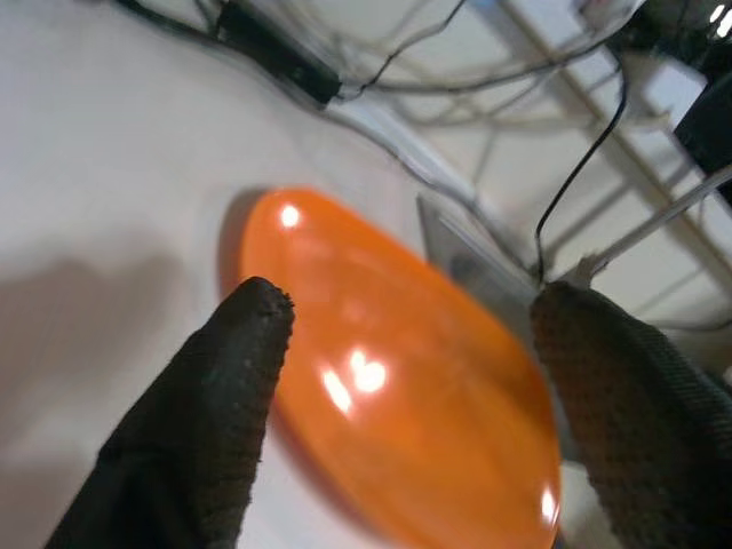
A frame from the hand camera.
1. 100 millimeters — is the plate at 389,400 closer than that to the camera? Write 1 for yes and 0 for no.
0
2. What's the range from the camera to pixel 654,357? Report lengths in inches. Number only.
2.7
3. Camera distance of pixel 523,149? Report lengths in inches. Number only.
22.5
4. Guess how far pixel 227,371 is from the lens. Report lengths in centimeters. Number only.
6.9
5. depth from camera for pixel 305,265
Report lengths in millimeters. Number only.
259
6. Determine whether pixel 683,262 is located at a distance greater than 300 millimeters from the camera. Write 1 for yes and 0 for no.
1
